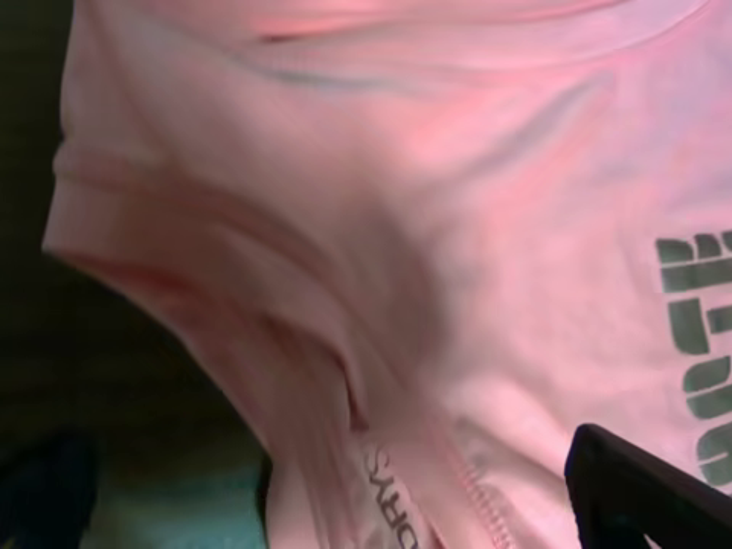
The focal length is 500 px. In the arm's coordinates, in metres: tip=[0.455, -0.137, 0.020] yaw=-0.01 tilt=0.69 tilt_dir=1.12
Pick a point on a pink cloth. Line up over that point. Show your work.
Pink cloth: at (444, 205)
Going straight down, the gripper lands at: (285, 432)
Error right in the picture: about 0.042 m
Error up in the picture: about 0.059 m
Picture right, in the arm's axes = (cos(yaw), sin(yaw)) = (cos(-0.01), sin(-0.01)) = (1.000, -0.010)
Picture up, in the arm's axes = (-sin(yaw), cos(yaw)) = (0.010, 1.000)
Move = error right * picture right + error up * picture up = 0.042 * (1.000, -0.010) + 0.059 * (0.010, 1.000) = (0.043, 0.059) m
Target = tip + move = (0.455, -0.137) + (0.043, 0.059) = (0.498, -0.078) m
Distance to move = sqrt(0.043^2 + 0.059^2) = 0.073 m
Lined up already (within 0.02 m)? 0.073 >= 0.02, so no
